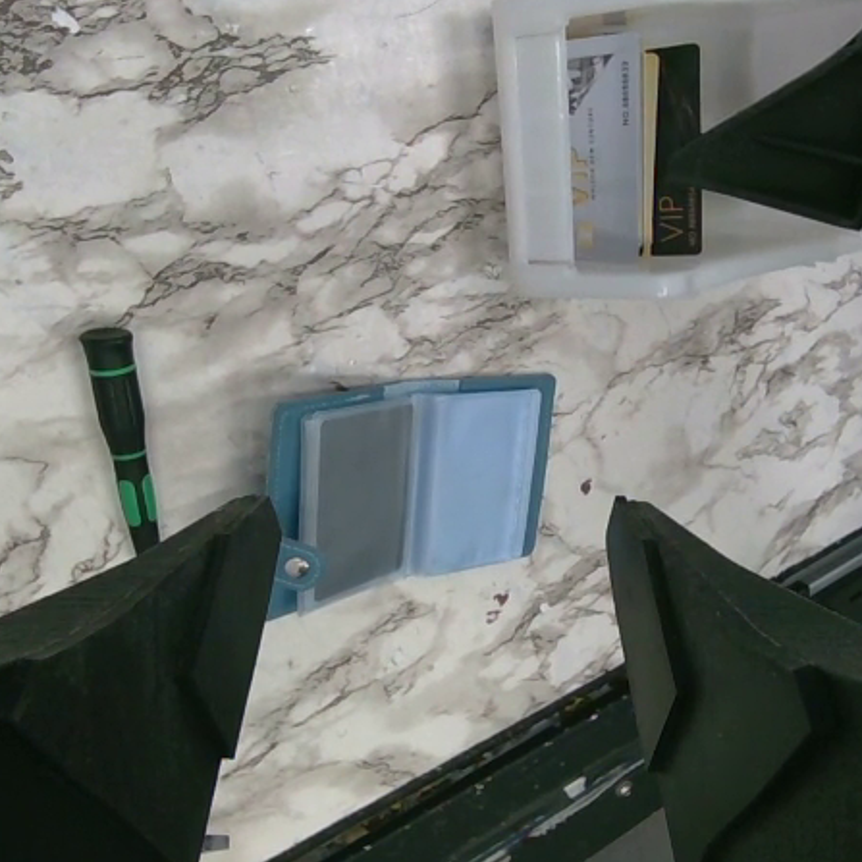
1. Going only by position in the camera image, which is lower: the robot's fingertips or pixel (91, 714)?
pixel (91, 714)
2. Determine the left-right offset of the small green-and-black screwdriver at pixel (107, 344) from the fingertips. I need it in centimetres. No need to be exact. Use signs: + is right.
-13
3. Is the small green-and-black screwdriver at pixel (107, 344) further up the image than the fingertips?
yes
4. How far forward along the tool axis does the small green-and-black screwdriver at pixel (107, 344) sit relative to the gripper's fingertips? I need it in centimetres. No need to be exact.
12
